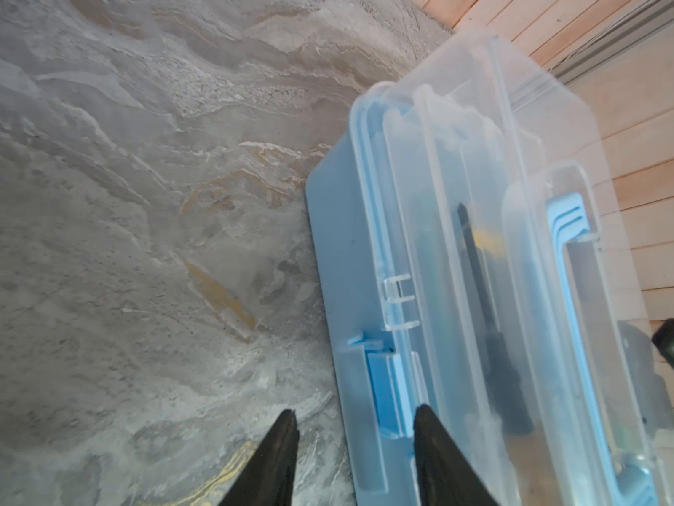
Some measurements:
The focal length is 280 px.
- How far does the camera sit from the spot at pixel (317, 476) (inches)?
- The distance from the camera to the spot at pixel (317, 476) is 6.4 inches.
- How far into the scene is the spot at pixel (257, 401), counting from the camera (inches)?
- The distance from the camera to the spot at pixel (257, 401) is 6.1 inches.
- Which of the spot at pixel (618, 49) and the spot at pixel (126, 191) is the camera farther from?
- Of the spot at pixel (618, 49) and the spot at pixel (126, 191), the one farther from the camera is the spot at pixel (618, 49).
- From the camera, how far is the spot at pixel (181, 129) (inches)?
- The photo places the spot at pixel (181, 129) at a depth of 6.4 inches.
